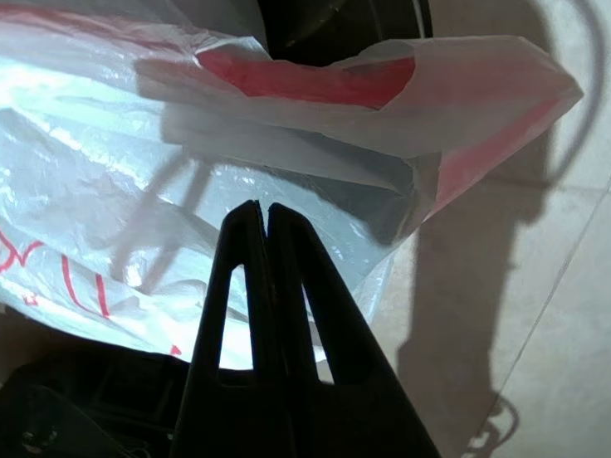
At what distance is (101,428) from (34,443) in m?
0.07

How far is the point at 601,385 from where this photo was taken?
2.163 ft

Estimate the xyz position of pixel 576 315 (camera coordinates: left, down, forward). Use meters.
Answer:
(-0.276, 0.090, 0.600)

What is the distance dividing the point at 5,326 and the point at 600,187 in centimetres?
76.8

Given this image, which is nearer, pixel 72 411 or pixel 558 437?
pixel 72 411

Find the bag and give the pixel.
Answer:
(65, 156)

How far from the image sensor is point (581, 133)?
0.48m

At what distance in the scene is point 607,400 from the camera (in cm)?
67.2

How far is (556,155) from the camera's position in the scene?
49.8 cm

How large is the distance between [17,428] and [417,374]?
46.6cm

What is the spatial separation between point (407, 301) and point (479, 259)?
9.2 centimetres

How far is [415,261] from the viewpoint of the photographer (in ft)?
1.91

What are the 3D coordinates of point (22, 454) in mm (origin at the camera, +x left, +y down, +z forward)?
(279, 223, 488)

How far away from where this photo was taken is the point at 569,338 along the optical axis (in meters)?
0.62

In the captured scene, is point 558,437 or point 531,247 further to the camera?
point 558,437

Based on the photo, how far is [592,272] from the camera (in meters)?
0.56

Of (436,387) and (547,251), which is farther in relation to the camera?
(436,387)

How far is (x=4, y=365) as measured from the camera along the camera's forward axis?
2.668 ft
